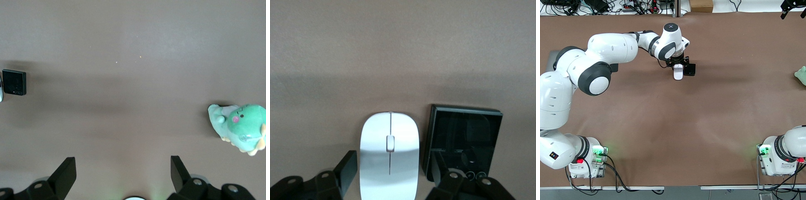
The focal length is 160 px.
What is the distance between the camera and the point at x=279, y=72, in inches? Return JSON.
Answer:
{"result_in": 5.7}
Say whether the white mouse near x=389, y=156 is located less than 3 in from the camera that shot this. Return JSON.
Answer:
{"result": false}
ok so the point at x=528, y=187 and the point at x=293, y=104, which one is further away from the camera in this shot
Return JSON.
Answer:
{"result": "point at x=528, y=187"}
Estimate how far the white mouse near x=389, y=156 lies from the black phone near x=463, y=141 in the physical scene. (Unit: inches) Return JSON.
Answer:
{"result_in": 3.0}
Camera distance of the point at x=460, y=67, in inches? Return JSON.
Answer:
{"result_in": 6.4}
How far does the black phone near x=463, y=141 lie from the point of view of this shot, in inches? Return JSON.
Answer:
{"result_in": 6.4}
